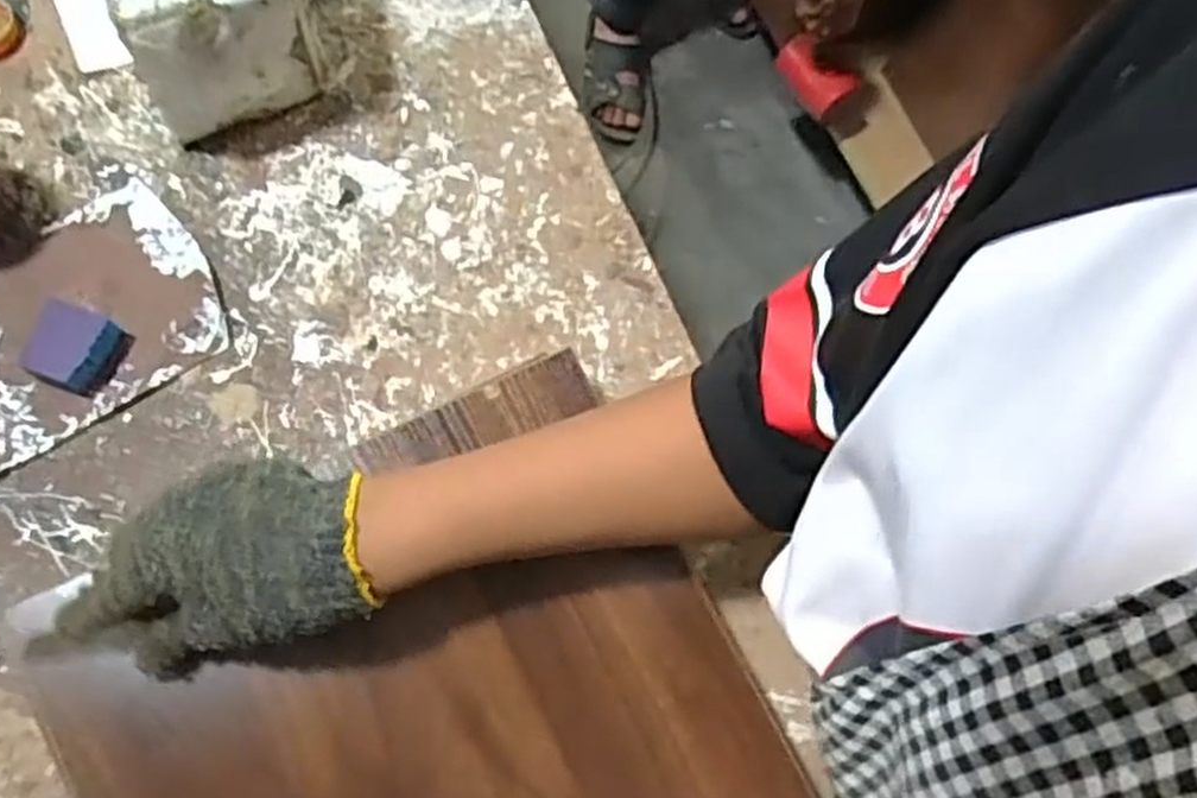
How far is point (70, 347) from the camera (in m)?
0.506
